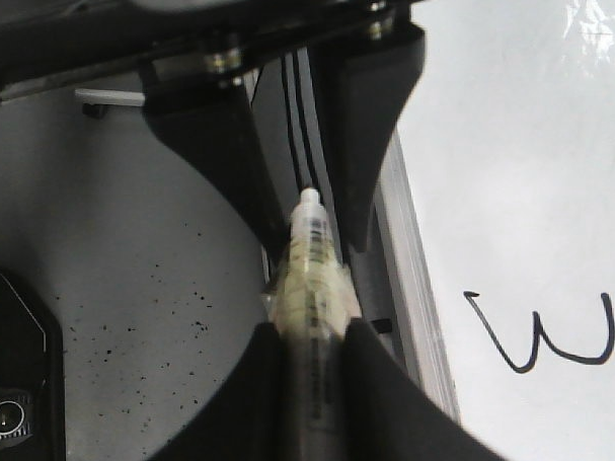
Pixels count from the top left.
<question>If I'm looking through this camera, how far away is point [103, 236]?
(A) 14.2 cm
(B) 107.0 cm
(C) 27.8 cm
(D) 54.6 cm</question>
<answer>(B)</answer>
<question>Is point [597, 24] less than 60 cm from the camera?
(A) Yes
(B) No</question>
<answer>(A)</answer>
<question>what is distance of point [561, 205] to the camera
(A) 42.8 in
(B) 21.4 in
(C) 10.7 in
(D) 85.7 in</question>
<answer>(C)</answer>
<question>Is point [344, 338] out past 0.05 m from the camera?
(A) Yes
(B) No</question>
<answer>(A)</answer>
